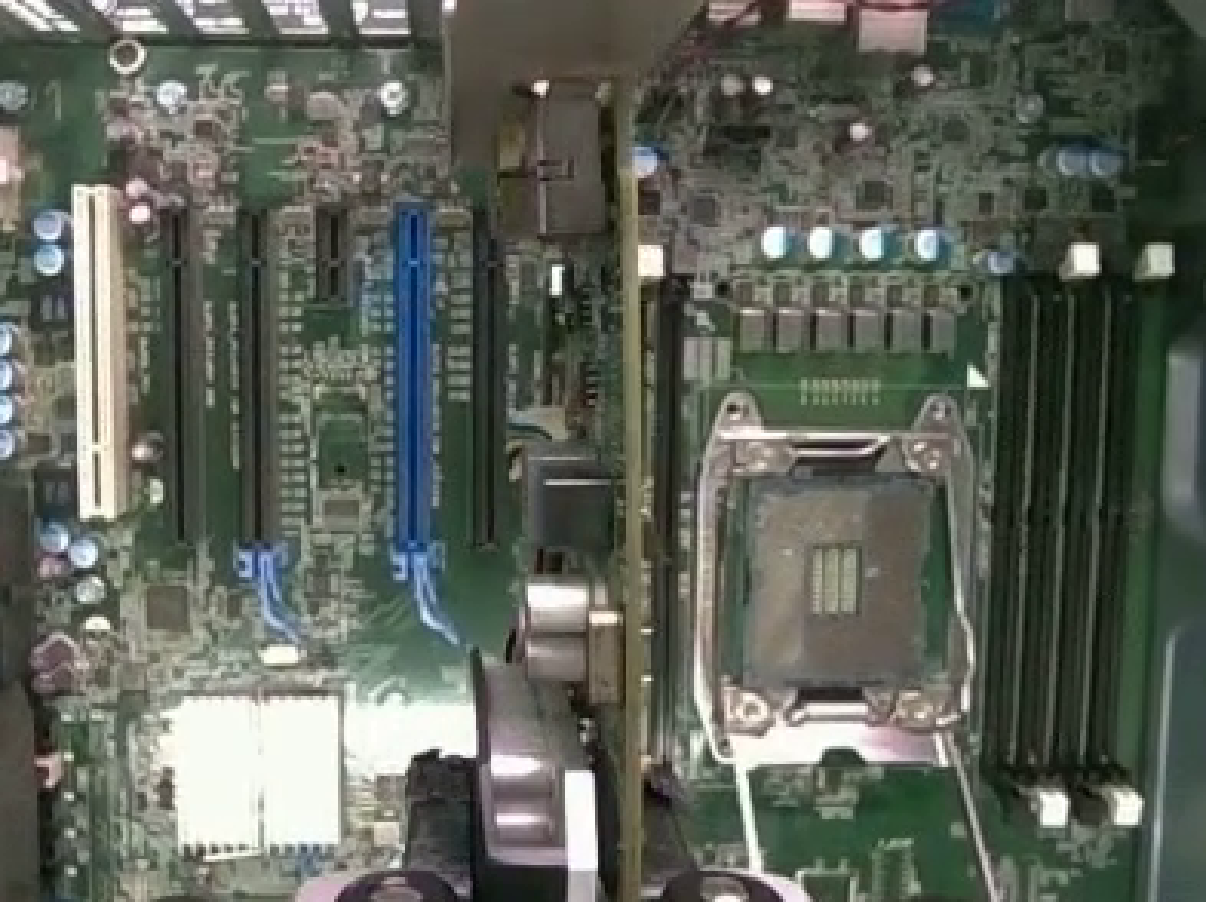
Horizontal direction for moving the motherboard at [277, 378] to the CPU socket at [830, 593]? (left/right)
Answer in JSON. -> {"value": "right"}
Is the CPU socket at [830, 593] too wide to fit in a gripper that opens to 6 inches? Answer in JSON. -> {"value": false}
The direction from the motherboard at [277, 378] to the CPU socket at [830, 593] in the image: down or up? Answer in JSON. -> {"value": "down"}
